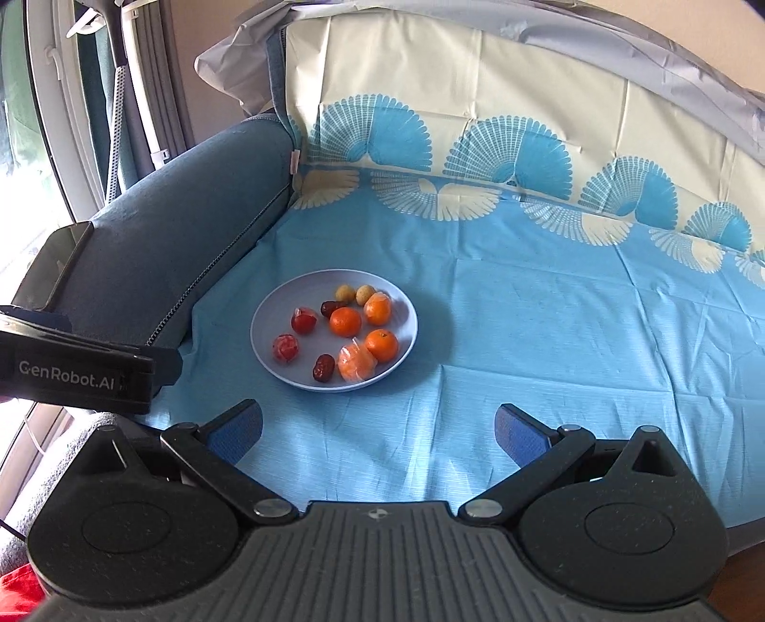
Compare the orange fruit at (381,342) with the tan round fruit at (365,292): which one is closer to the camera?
The orange fruit
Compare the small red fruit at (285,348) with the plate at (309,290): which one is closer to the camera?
The small red fruit
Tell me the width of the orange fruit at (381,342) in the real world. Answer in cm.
About 3.3 cm
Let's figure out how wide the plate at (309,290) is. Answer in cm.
About 19.6 cm
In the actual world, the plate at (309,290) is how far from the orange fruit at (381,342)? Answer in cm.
About 14.1 cm
